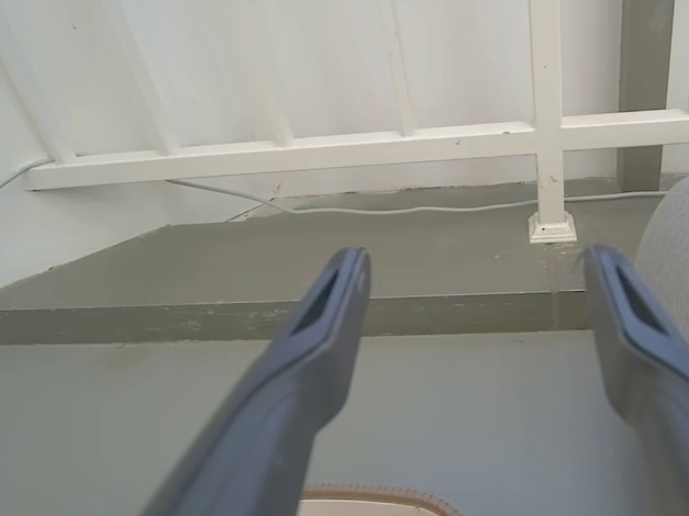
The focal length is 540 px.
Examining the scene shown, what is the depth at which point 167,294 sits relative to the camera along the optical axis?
2.989 feet

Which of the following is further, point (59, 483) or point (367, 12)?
point (367, 12)

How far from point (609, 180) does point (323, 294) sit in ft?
3.19

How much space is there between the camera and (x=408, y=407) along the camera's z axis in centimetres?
69.3

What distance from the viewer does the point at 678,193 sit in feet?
1.37

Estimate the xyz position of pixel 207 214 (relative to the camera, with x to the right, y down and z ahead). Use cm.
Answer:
(-26.0, -8.7, 112.4)

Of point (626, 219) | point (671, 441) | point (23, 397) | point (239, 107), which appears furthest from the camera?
point (239, 107)

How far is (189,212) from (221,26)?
1.166 feet

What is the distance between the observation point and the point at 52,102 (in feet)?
3.05

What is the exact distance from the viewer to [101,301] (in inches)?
36.97

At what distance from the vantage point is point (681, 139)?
65.1 centimetres

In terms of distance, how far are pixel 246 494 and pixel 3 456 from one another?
89.1 centimetres

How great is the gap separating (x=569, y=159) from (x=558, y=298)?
0.37 meters

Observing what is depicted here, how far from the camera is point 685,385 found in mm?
68

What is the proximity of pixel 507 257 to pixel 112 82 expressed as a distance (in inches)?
28.38

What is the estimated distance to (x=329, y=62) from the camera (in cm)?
98.3

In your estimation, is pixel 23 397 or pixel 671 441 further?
pixel 23 397

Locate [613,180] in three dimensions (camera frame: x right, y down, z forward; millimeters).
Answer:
(496, -141, 919)

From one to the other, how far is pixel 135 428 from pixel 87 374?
0.17 meters

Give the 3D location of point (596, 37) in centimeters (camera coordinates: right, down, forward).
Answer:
(42.1, -37.3, 82.5)

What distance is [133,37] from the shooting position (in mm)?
814

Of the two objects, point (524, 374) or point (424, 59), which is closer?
point (524, 374)

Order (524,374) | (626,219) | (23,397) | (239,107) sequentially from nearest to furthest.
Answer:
(524,374), (626,219), (23,397), (239,107)
